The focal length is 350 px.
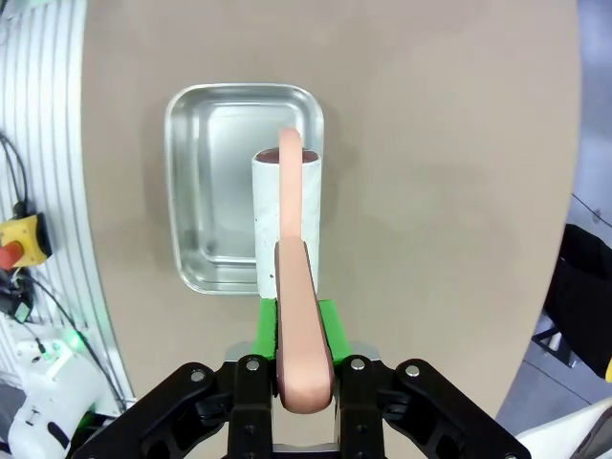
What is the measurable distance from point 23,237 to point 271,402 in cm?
55.6

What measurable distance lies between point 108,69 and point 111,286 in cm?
24.4

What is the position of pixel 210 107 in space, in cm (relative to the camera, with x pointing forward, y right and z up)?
(30.8, -9.2, 12.3)

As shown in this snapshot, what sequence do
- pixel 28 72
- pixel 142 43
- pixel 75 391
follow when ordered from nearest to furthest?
pixel 142 43 → pixel 28 72 → pixel 75 391

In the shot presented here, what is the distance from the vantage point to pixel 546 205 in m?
0.373

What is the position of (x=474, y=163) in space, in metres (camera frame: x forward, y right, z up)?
(0.349, 0.186, 0.081)

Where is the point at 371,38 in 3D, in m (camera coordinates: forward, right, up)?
(0.301, 0.064, 0.195)

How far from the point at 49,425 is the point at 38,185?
404mm

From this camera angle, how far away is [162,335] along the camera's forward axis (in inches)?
15.32

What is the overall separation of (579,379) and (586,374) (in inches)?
2.15

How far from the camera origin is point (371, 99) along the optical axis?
0.321 meters

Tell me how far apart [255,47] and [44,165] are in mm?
412

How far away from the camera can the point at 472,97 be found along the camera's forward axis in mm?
325

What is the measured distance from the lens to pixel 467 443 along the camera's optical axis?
0.231ft

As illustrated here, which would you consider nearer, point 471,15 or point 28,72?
point 471,15

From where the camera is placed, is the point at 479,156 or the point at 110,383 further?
the point at 110,383

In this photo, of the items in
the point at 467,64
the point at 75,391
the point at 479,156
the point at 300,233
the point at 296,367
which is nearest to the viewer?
the point at 296,367

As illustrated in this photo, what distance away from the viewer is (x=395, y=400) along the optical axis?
3.83 inches

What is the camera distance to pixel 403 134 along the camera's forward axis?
1.096ft

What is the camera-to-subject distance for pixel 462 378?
455 millimetres

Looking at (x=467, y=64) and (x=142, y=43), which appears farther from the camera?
(x=467, y=64)

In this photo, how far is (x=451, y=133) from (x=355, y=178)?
0.385 feet

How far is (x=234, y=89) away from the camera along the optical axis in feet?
0.870
